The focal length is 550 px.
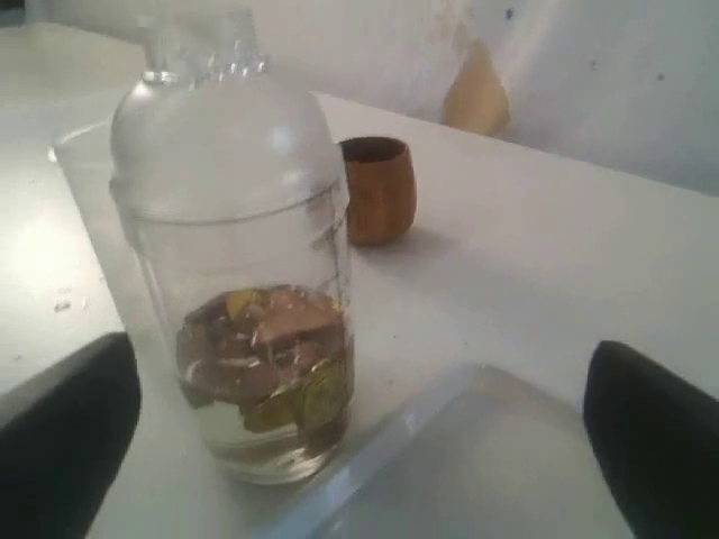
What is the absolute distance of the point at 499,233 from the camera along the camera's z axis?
0.483m

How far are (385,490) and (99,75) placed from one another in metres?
1.099

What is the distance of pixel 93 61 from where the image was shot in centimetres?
122.8

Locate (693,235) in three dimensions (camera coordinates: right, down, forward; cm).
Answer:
(27.5, -0.8, 45.8)

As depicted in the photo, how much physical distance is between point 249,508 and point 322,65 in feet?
2.579

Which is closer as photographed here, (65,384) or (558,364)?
(65,384)

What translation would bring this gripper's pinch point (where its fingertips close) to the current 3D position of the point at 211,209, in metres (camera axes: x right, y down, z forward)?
(-0.052, -0.046, 0.073)

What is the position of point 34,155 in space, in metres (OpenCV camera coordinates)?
(-0.419, -0.116, 0.724)

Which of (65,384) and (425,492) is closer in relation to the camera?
(65,384)

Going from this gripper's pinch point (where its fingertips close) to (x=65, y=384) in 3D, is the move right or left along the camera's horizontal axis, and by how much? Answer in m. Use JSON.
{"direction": "left", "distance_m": 0.050}

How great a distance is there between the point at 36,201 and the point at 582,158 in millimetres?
612

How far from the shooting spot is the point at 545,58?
651 millimetres

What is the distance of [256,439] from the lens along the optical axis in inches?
9.52

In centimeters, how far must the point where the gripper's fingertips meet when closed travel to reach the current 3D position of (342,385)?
13.8

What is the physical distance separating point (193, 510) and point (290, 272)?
4.95 inches

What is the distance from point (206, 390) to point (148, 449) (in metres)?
0.084

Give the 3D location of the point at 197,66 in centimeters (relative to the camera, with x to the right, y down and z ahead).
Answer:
(-5.7, -6.4, 19.9)

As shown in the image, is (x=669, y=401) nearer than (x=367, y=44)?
Yes

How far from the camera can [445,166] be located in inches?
25.13

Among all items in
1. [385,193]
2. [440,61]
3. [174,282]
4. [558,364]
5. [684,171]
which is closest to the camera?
[174,282]

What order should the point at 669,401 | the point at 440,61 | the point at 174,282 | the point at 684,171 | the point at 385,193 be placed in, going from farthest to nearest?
the point at 440,61 → the point at 684,171 → the point at 385,193 → the point at 174,282 → the point at 669,401

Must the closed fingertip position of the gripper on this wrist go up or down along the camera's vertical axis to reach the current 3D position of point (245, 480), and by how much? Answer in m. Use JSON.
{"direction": "down", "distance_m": 0.076}

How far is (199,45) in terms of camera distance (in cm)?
19.9

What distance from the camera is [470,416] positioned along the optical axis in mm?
295

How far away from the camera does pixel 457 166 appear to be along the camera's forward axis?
0.636 m

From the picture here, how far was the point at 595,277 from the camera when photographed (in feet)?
1.346

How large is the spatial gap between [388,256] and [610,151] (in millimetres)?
337
